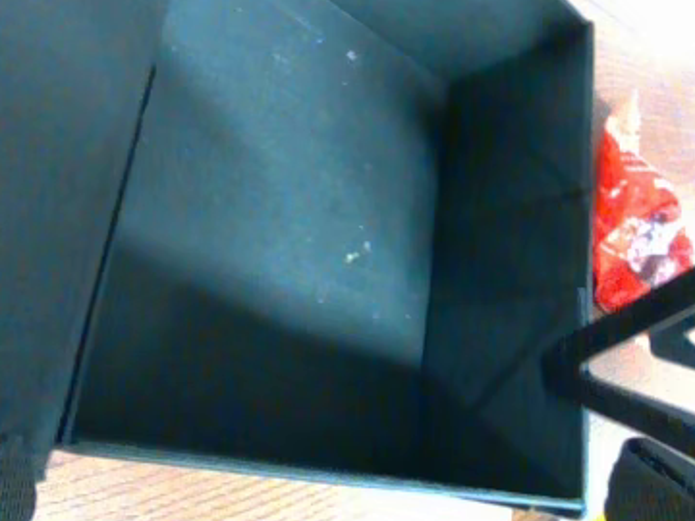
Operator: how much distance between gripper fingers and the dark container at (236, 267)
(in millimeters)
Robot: 135 mm.
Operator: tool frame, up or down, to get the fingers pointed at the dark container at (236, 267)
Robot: Down.
